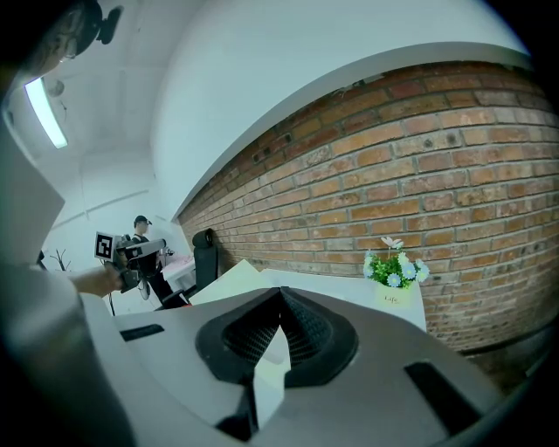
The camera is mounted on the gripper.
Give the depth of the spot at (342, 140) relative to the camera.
0.376 m
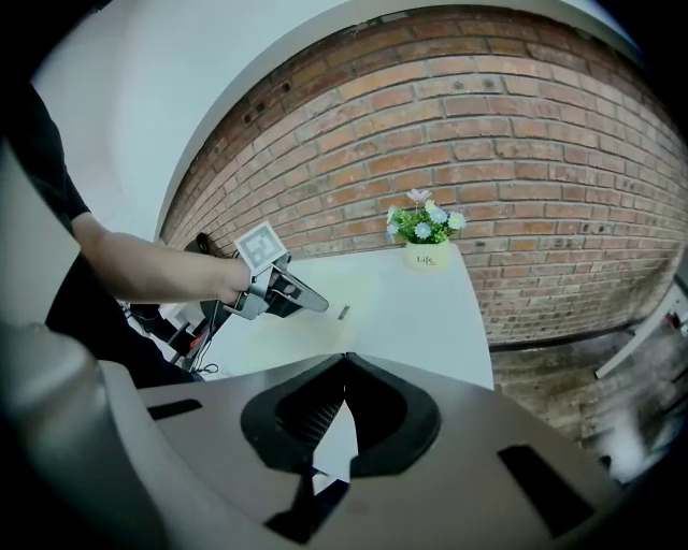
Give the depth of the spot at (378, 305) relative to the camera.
0.387 m
